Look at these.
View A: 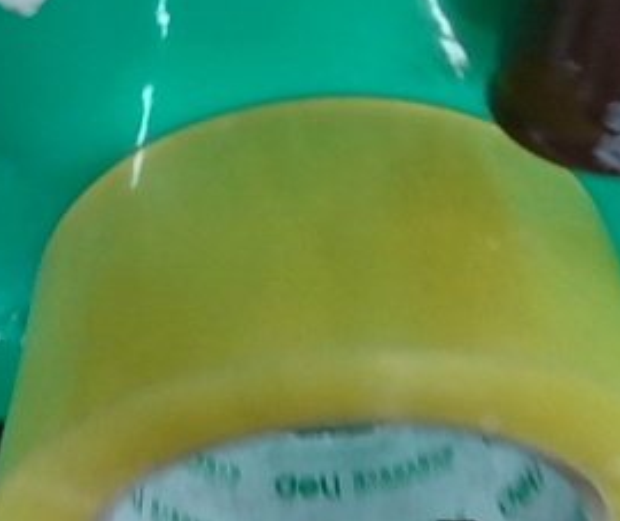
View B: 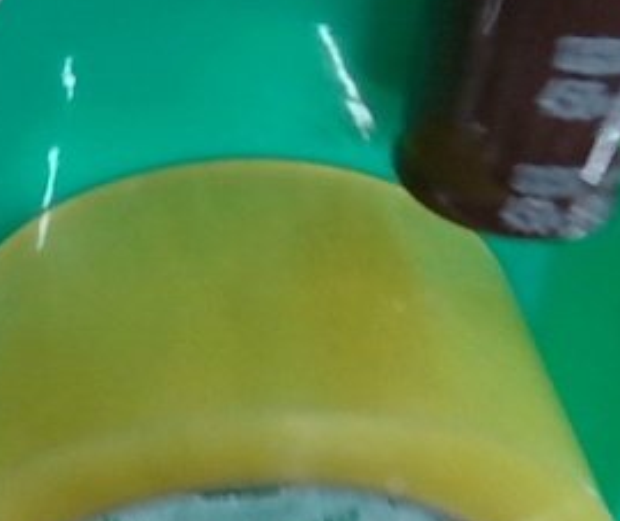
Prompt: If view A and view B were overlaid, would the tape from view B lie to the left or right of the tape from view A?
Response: left

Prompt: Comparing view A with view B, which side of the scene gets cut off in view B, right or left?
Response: left

